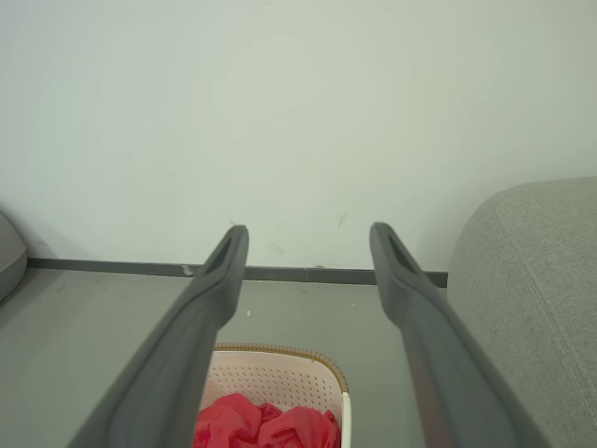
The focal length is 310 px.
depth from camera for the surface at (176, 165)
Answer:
66.8 centimeters
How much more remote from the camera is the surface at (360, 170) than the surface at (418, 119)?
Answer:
7.6 centimeters
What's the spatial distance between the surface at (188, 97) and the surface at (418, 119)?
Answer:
41.3 centimeters
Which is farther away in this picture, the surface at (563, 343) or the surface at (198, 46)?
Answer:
The surface at (198, 46)
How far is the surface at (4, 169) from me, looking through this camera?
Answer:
81.3 centimeters
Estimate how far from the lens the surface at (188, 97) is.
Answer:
57.0 centimeters
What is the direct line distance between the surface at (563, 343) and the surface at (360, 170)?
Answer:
40.3 centimeters
